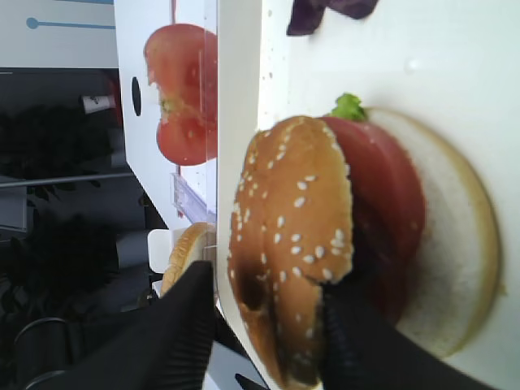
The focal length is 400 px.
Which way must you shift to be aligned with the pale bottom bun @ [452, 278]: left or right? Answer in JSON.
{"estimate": "right"}
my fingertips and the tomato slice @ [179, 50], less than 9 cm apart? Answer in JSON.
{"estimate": false}
